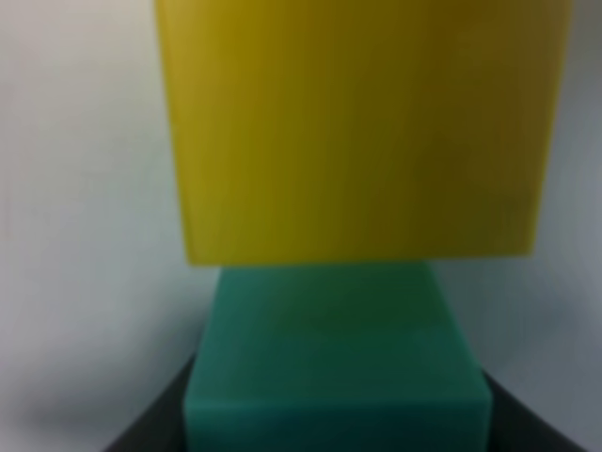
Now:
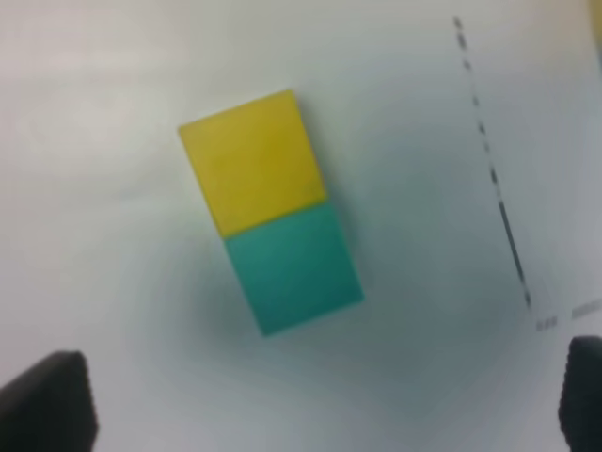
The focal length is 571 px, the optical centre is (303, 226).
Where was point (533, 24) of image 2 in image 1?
out of view
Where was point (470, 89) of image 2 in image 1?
out of view
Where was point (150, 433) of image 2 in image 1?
out of view
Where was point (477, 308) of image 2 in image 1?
out of view
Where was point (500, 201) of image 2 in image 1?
out of view
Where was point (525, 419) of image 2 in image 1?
out of view
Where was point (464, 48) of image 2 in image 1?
out of view
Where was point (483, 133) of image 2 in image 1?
out of view
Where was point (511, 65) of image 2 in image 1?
out of view
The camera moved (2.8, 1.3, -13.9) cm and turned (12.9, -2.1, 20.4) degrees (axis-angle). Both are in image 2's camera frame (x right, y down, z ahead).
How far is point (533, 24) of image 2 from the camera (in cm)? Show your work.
Match in image 1: out of view, so can't triangulate
Depth by eye: about 25.9 cm
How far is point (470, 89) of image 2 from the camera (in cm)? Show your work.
Match in image 1: out of view, so can't triangulate
Depth by eye: about 25.9 cm
